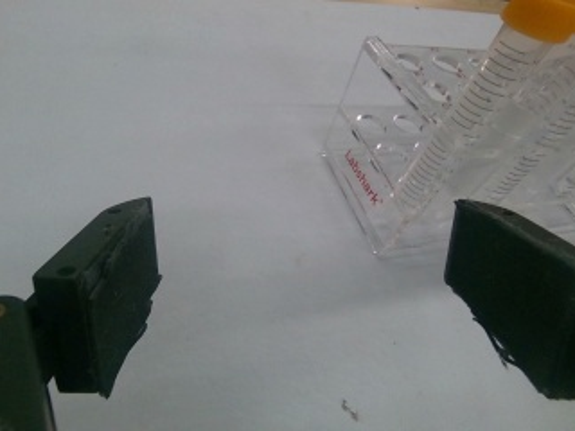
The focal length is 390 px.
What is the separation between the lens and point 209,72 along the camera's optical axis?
0.888 feet

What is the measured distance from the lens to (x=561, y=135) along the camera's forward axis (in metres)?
0.174

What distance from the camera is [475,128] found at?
15.3 cm

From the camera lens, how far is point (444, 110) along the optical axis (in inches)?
6.44

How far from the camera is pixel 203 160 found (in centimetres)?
21.5

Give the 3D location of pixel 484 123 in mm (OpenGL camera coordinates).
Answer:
(73, 35, -150)

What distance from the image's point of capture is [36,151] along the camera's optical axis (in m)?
0.191

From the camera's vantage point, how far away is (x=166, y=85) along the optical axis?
25.0 centimetres

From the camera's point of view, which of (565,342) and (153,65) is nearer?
(565,342)

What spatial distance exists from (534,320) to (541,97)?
0.360ft

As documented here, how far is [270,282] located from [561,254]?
11.9 centimetres

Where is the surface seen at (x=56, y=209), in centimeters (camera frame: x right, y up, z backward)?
(-10.6, 0.3, -17.2)

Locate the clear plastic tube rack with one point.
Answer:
[383, 193]

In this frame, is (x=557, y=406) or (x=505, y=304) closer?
(x=505, y=304)

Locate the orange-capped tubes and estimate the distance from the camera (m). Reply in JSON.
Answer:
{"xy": [464, 115], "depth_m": 0.151}

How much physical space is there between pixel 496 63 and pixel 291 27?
0.247 m

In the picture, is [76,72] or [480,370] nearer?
[480,370]

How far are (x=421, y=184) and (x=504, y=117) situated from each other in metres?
0.040

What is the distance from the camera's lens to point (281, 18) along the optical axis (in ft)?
1.151
